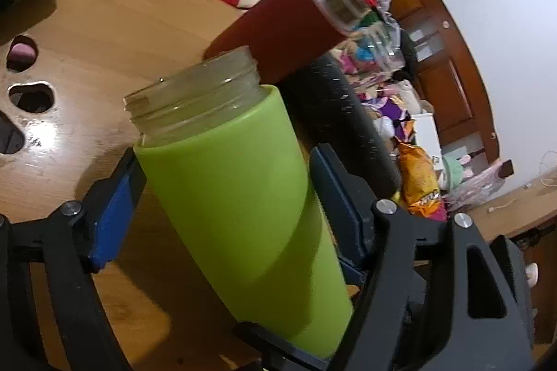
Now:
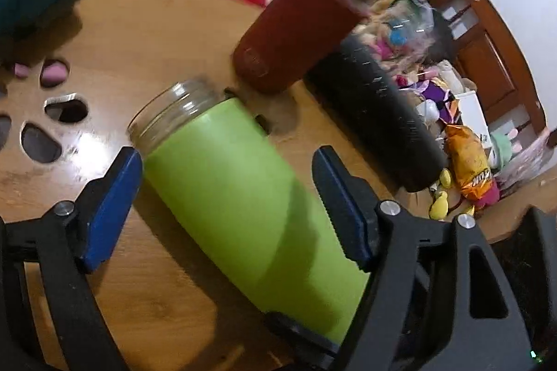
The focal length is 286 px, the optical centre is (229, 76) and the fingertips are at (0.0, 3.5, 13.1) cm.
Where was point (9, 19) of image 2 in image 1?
out of view
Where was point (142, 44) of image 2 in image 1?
[116, 33]
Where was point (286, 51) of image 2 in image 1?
[262, 59]
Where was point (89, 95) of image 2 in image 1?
[57, 83]
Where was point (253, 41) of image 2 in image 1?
[229, 44]
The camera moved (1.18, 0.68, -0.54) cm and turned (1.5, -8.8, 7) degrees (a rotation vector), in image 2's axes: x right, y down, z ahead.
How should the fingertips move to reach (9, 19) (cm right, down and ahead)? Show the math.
In image 1: out of view, so can't triangulate
Estimated depth ~ 11.7 cm
Right of the camera ~ -11.7 cm
Down from the camera ~ -3.1 cm
Offset = (right, down, depth) - fingertips = (-11.7, -3.1, 11.7) - (0.0, 3.5, 13.1) = (-11.7, -6.6, -1.4) cm
Between the fingers? no
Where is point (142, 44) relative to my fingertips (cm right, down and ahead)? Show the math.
In image 1: (116, 33)
Lens distortion: too large to triangulate
Estimated depth ~ 20.7 cm
Right of the camera ~ -6.5 cm
Down from the camera ~ -2.5 cm
Offset = (right, down, depth) - fingertips = (-6.5, -2.5, 20.7) - (0.0, 3.5, 13.1) = (-6.5, -6.0, 7.6) cm
Between the fingers? no
